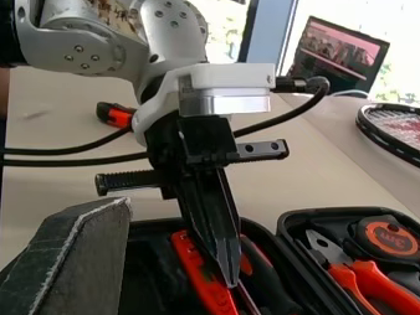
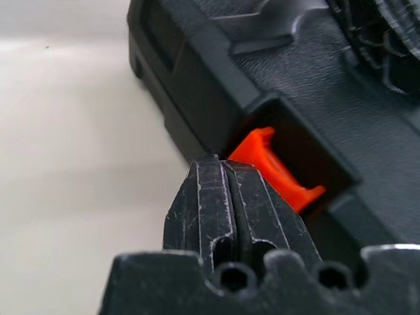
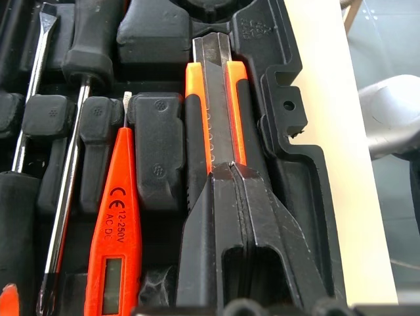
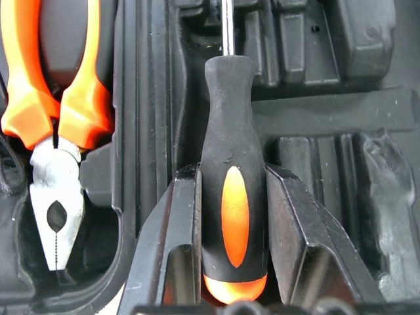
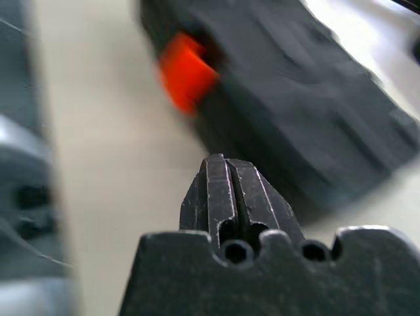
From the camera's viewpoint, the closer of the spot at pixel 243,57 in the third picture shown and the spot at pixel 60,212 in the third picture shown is the spot at pixel 60,212 in the third picture shown.
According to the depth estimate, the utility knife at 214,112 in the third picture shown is 4.4in from the camera.
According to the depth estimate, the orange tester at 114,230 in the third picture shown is 3.6in from the camera.
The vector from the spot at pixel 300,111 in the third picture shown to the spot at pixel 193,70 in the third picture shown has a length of 2.0in.
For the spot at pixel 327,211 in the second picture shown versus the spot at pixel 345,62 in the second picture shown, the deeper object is the spot at pixel 345,62 in the second picture shown.
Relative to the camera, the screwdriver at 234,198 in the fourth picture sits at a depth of 3.0in.
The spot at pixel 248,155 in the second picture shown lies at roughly 4.3in from the camera.
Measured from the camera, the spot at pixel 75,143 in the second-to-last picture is 4.0in away.
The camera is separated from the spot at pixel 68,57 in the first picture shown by 12.8in.
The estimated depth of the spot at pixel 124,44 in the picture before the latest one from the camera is 3.9in.
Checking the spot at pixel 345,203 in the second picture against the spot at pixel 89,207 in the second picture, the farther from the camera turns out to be the spot at pixel 89,207 in the second picture.
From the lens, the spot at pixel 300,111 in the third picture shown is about 4.2in away.
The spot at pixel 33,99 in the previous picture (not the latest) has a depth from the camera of 3.9in.
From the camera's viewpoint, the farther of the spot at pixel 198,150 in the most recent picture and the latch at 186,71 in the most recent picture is the spot at pixel 198,150 in the most recent picture.
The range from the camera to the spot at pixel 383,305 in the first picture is 11.5in.
